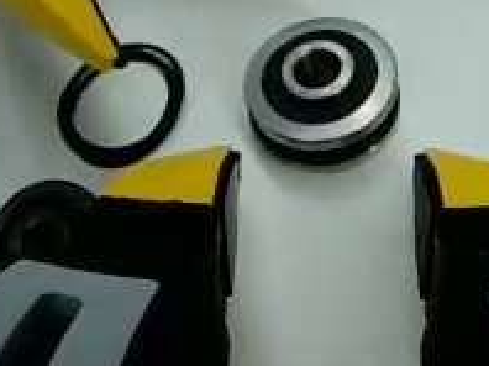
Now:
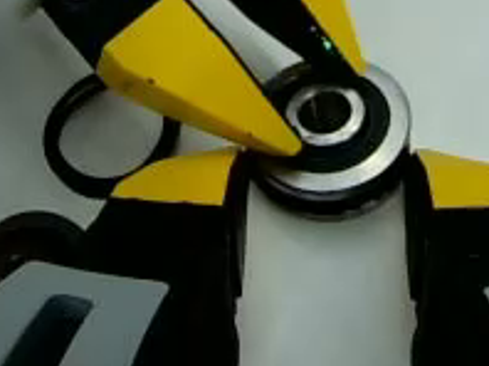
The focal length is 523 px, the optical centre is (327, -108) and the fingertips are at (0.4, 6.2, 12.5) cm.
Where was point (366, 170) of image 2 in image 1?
[357, 120]
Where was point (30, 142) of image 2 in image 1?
[46, 116]
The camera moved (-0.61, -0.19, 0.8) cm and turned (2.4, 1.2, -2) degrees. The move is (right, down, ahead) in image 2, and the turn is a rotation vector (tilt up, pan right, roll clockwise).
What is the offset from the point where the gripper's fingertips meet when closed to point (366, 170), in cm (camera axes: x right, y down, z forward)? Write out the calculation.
In image 1: (357, 120)
Lens distortion: large, but it has little effect on this depth
Corrected for the turn = (357, 120) rotated by (-2.4, -1.2, 2) degrees = (338, 147)
Parallax in x = 338 - 366 = -28 px
Pixels from centre = 338 - 327 = 11 px
Depth = (focal length * move right - pixels from centre * move ahead) / parallax = (523 * (-0.61) - 11 * 0.8) / (-28) = (-319.03 - 8.8) / (-28) = -327.83 / (-28) = 11.7 cm
Right of the camera: about 0.9 cm
Down from the camera: about 6.9 cm
From the fingertips = (right, down, depth) - fingertips = (0.9, 6.9, 11.7) - (0.4, 6.2, 12.5) = (0.5, 0.7, -0.8) cm
Is that point where the fingertips would close? yes
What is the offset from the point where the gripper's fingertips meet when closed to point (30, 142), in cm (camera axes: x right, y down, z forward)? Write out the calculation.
In image 1: (46, 116)
Lens distortion: too large to triangulate
Depth by eye: about 13.5 cm
Right of the camera: about -9.6 cm
Down from the camera: about 8.1 cm
From the fingertips = (right, down, depth) - fingertips = (-9.6, 8.1, 13.5) - (0.4, 6.2, 12.5) = (-10.0, 1.9, 1.0) cm
Is that point where the fingertips would close? no
